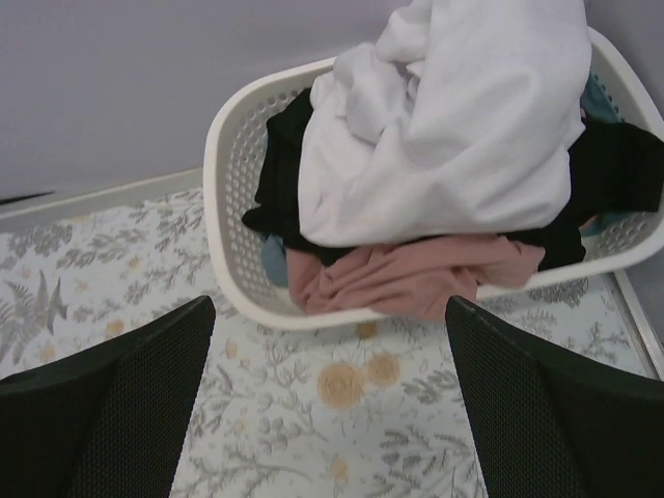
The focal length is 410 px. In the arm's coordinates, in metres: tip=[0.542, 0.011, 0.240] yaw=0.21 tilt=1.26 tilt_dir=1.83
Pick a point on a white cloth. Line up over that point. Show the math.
White cloth: pixel (443, 127)
Going straight down, the gripper lands at: (371, 371)
Gap right in the picture ≈ 0.055 m
Gap up in the picture ≈ 0.109 m
Picture right, in the arm's axes = (cos(yaw), sin(yaw)) = (cos(0.21), sin(0.21)) = (0.978, 0.208)
Picture up, in the arm's axes = (-sin(yaw), cos(yaw)) = (-0.208, 0.978)
Move = gap right * picture right + gap up * picture up = 0.055 * (0.978, 0.208) + 0.109 * (-0.208, 0.978) = (0.031, 0.118) m
New position = tip + move = (0.542, 0.011) + (0.031, 0.118) = (0.573, 0.129) m
Length of the move = sqrt(0.031^2 + 0.118^2) = 0.122 m
Lined up before the move (within 0.02 m)? 0.122 >= 0.02, so no
